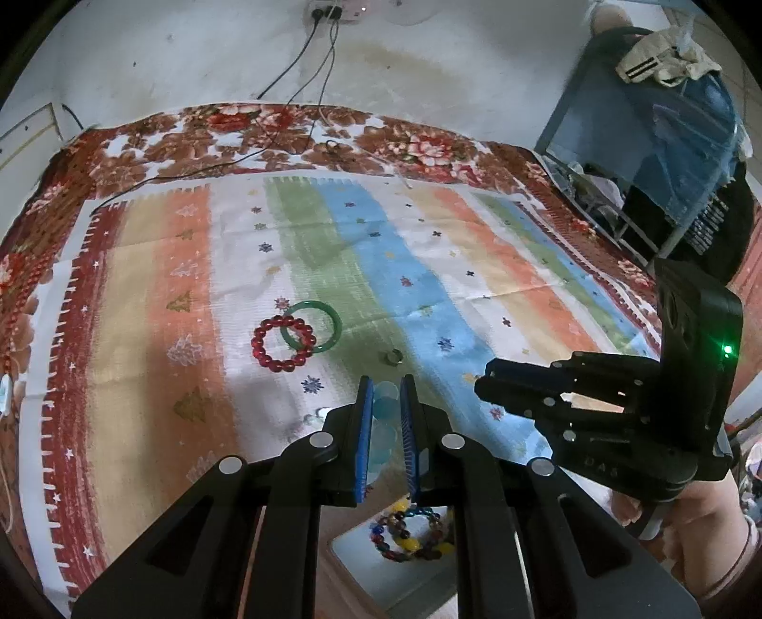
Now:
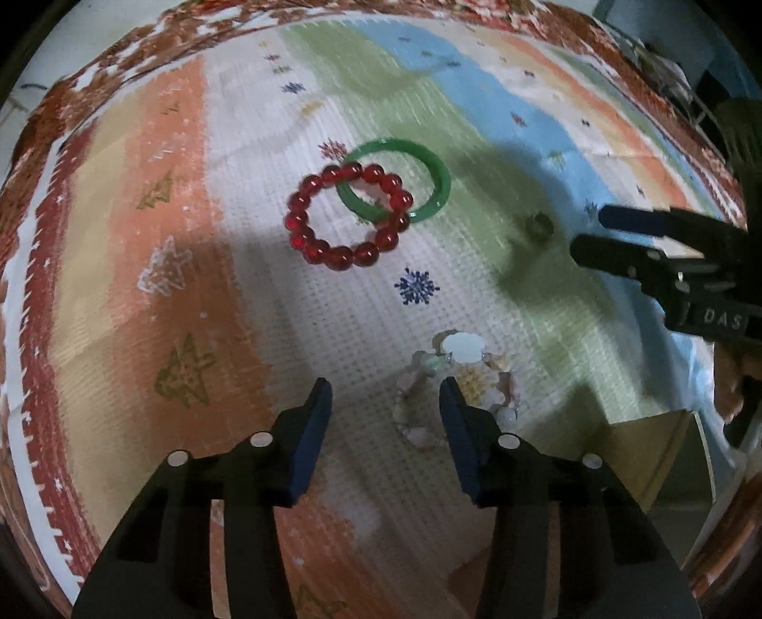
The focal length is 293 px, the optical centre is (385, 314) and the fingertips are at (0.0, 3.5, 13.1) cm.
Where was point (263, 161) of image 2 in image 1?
[243, 303]
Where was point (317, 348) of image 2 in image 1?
[260, 406]
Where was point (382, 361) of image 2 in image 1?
[289, 416]
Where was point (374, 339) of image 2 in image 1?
[287, 406]
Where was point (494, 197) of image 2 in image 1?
[367, 340]
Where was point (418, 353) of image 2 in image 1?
[307, 415]
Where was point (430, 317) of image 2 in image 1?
[316, 400]
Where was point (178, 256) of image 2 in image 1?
[193, 346]
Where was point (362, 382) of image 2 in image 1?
[278, 424]
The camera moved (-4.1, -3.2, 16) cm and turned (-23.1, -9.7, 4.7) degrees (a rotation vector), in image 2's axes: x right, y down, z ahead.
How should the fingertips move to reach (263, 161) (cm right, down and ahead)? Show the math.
Same point in image 1: (243, 303)
Lens distortion: too large to triangulate
Estimated depth ≈ 17.0 cm
Right of the camera ≈ -8.5 cm
Down from the camera ≈ -10.6 cm
Offset = (right, down, depth) − fingertips = (-8.5, -10.6, 17.0) − (0.0, 3.5, 13.1) = (-8.5, -14.1, 3.9) cm
Between the fingers? no
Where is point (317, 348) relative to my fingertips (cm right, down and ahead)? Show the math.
Same point in image 1: (260, 406)
Lens distortion: too large to triangulate
Estimated depth ≈ 13.7 cm
Right of the camera = (x − centre x) × depth ÷ focal length = (317 − 385) × 13.7 ÷ 293 = -3.2 cm
Down from the camera = (y − centre y) × depth ÷ focal length = (348 − 314) × 13.7 ÷ 293 = 1.6 cm
Offset = (right, down, depth) − fingertips = (-3.2, 1.6, 13.7) − (0.0, 3.5, 13.1) = (-3.2, -1.9, 0.6) cm
Between the fingers? maybe
